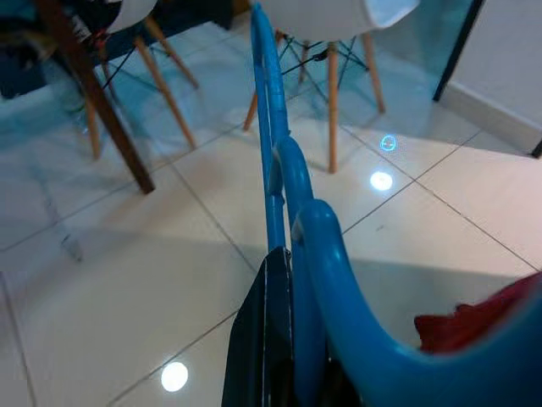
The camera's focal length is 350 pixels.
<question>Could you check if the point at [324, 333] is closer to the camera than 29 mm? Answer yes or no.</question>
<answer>no</answer>
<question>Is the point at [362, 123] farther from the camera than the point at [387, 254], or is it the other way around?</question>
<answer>point at [362, 123]</answer>
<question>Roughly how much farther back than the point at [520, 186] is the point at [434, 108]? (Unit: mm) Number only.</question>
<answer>213</answer>
